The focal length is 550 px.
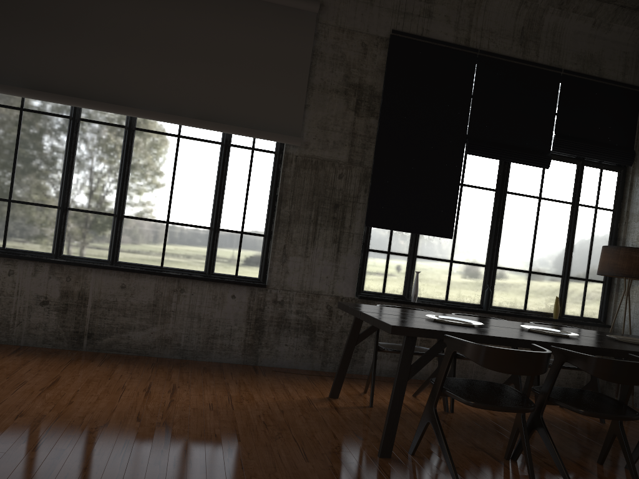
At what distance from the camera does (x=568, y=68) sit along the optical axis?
758 cm

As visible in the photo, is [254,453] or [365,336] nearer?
[254,453]

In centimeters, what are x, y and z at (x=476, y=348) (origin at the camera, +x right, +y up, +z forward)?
(108, -63, 382)

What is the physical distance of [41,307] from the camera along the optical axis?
6.23m

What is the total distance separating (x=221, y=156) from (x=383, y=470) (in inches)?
167

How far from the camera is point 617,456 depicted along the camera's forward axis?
16.4 ft

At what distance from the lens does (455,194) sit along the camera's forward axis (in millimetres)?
7297

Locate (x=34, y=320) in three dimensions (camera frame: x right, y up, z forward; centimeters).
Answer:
(-321, -72, 622)

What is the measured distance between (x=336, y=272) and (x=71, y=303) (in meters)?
3.13

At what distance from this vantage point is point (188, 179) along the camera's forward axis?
261 inches

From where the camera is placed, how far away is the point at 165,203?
6.58 m

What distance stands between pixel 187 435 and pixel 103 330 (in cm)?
279

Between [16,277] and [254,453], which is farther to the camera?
[16,277]

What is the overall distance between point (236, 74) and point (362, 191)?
2.08 meters

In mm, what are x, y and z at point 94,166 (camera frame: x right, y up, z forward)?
(-2603, 1055, 6399)

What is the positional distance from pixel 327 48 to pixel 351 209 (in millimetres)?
2014

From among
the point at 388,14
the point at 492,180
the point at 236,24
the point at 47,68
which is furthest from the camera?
the point at 492,180

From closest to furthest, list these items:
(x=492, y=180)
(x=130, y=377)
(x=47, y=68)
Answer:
(x=130, y=377), (x=47, y=68), (x=492, y=180)

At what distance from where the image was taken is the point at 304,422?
15.6ft

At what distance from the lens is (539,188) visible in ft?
25.1

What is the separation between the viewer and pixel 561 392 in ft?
14.8

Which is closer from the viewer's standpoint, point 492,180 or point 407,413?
point 407,413

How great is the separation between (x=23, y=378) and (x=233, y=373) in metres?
2.12
